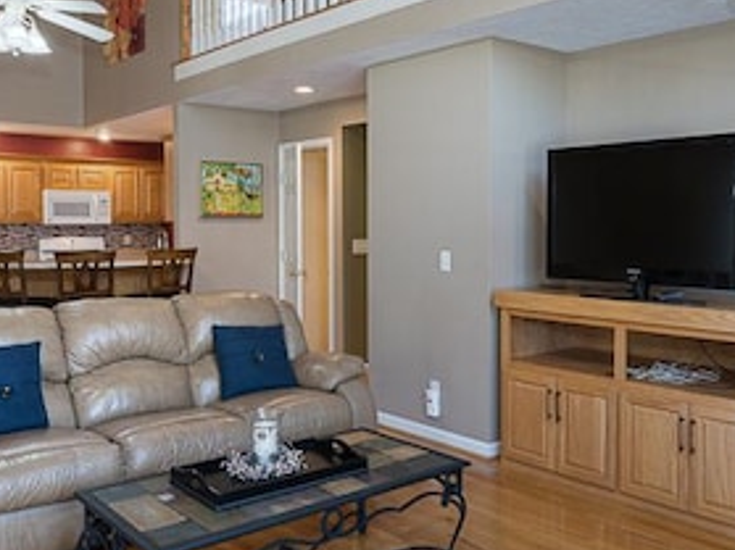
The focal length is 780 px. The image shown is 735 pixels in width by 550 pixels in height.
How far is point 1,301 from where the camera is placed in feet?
18.7

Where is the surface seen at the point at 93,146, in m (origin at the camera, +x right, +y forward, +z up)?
(-3.17, 9.43, 1.53)

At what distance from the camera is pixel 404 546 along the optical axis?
3.38 meters

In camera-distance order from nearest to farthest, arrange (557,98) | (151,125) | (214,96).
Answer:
(557,98), (214,96), (151,125)

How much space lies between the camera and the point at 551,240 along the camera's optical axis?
4.36 meters

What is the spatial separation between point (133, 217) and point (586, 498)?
7.26 meters

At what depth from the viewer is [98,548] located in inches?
133

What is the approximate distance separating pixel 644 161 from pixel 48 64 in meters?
6.87

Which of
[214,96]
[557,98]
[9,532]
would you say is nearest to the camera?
[9,532]

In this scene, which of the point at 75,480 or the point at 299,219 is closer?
the point at 75,480

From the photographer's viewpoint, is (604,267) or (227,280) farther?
(227,280)

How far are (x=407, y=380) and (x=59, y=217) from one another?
5676 millimetres

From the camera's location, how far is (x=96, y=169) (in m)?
9.45

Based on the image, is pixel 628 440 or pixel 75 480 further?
pixel 628 440

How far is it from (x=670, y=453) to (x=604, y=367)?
0.69 meters

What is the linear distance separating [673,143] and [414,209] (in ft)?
5.59

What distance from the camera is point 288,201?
24.7ft

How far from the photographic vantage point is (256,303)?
14.5 feet

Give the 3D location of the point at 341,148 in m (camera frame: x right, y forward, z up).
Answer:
(-0.21, 6.91, 1.12)

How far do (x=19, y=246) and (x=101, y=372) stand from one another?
5868 millimetres

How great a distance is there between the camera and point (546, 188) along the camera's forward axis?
4.57m

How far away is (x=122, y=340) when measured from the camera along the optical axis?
4.00m

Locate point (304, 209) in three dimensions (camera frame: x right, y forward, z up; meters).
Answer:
(-0.57, 7.43, 0.63)
